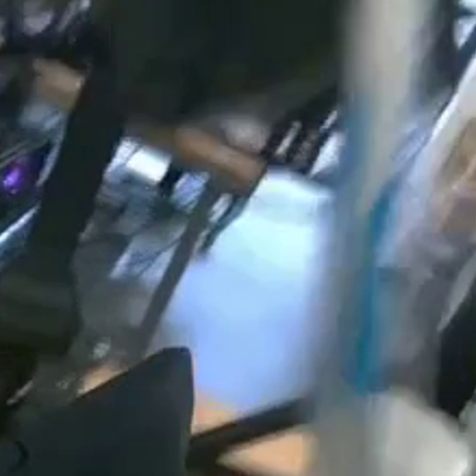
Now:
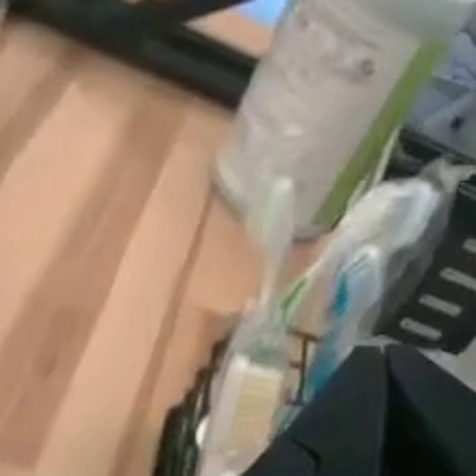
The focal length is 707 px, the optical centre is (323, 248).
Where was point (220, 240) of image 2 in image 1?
out of view
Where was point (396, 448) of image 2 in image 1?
on the gripper
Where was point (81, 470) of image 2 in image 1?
out of view
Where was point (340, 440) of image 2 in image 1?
on the gripper
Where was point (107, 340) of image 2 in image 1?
out of view
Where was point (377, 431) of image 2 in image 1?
on the gripper
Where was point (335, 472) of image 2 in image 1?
on the gripper
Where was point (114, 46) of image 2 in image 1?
out of view
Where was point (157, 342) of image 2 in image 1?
out of view
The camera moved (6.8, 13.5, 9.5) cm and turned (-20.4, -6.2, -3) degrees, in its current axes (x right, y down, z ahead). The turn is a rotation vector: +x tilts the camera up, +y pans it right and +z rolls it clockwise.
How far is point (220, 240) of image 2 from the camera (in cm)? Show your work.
In image 1: out of view, so can't triangulate
Estimated depth: about 50.5 cm
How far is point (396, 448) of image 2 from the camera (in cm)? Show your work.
In image 1: it moves with the camera, so can't triangulate
Estimated depth: about 9.2 cm
